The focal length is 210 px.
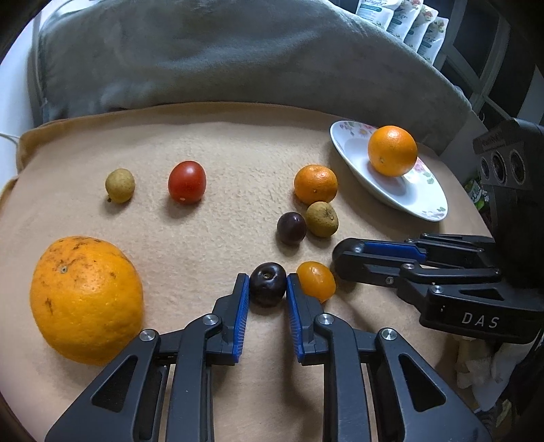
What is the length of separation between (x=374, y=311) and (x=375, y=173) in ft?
0.57

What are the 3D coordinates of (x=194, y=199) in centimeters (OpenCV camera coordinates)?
(-5.5, -2.0, 14.8)

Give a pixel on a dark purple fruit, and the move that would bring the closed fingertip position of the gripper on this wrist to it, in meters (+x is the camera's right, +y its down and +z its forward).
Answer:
(267,284), offset (0.000, -0.003, -0.019)

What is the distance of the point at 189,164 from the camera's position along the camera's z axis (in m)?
0.14

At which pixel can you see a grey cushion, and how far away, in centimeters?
(220, 58), 17.1 centimeters

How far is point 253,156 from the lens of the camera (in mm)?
200

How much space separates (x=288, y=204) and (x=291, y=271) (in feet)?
0.20

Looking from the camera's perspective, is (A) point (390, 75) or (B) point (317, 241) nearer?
(B) point (317, 241)

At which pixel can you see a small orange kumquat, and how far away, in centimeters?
(316, 280), 11.8 centimeters

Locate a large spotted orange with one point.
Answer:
[85, 299]

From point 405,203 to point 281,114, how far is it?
0.633 feet

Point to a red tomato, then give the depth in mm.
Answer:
[186,182], 138 mm

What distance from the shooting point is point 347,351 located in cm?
5.9

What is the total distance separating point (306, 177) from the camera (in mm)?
160

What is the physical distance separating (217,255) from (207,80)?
197mm

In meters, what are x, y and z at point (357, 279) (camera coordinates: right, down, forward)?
(0.056, 0.034, 0.121)

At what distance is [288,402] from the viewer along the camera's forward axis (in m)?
0.09

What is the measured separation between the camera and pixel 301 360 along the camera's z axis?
0.220 ft

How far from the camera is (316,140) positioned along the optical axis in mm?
243

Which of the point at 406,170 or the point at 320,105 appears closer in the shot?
the point at 406,170

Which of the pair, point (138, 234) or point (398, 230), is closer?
point (138, 234)

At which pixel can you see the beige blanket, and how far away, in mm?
[220,135], 210 mm

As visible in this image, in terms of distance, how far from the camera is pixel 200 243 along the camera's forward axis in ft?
0.45
